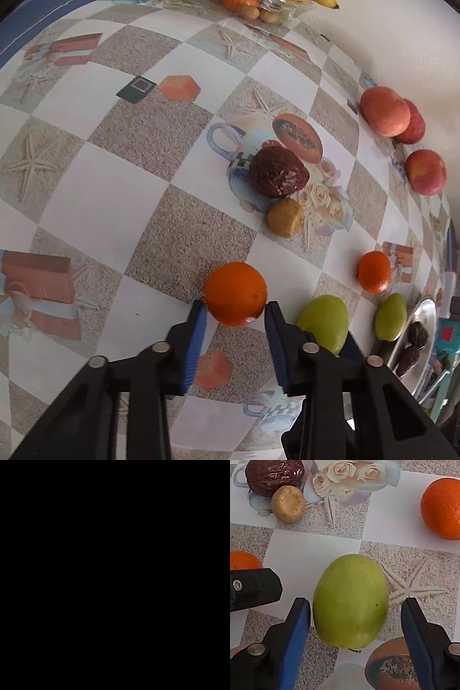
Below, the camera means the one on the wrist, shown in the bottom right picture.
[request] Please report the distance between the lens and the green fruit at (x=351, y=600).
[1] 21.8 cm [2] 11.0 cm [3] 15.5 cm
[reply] [2] 11.0 cm
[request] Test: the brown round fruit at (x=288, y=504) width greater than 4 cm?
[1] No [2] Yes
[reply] [1] No
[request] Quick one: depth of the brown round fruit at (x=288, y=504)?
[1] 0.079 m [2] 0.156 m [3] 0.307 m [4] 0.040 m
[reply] [2] 0.156 m
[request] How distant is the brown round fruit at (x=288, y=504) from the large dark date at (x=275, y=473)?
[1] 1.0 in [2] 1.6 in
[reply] [1] 1.0 in
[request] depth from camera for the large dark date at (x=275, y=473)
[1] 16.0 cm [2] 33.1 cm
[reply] [1] 16.0 cm
